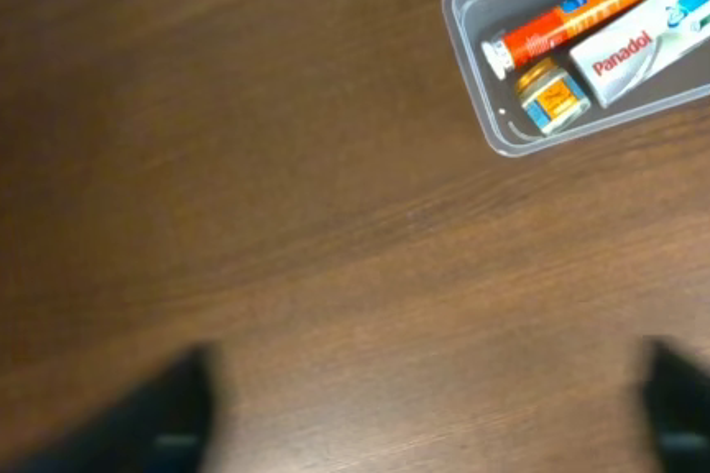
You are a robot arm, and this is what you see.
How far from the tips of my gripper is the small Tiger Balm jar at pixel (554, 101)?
35 centimetres.

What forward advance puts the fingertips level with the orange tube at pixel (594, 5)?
37 centimetres.

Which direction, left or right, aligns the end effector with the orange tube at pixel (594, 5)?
Right.

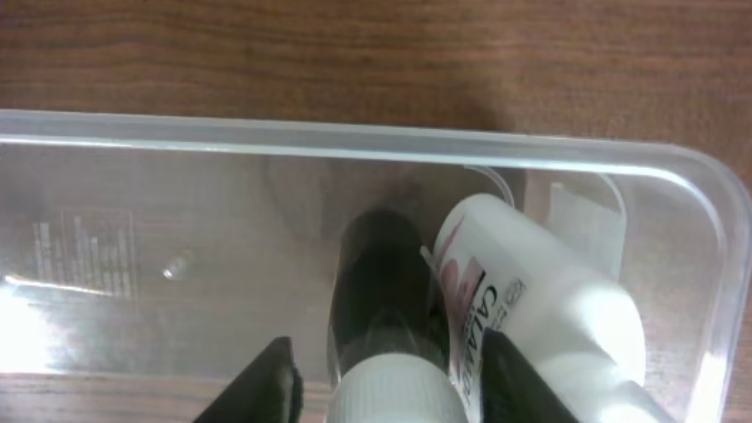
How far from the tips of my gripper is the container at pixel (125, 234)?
15 centimetres.

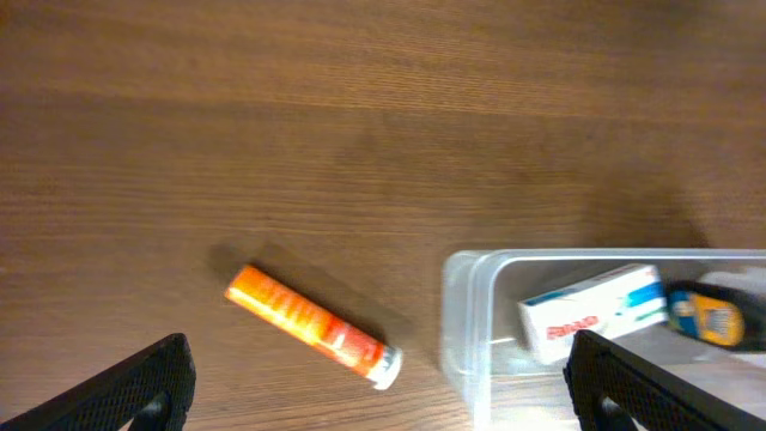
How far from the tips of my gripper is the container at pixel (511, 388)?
30 centimetres.

